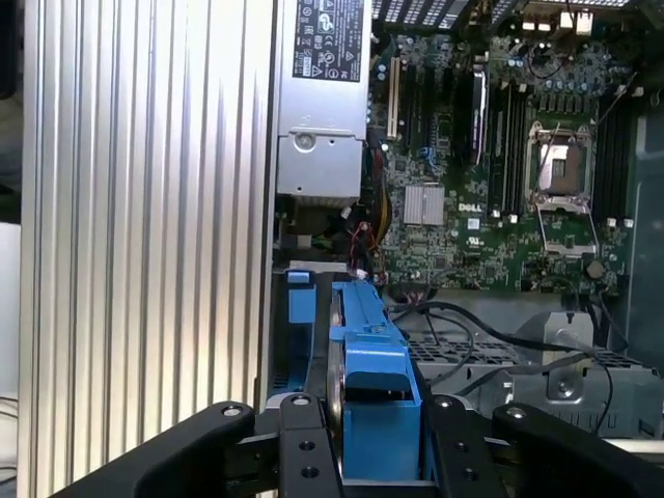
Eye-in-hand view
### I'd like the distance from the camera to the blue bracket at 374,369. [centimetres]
11.4

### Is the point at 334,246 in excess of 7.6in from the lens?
Yes.

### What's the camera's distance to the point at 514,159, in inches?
17.8

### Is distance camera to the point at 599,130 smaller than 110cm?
Yes.

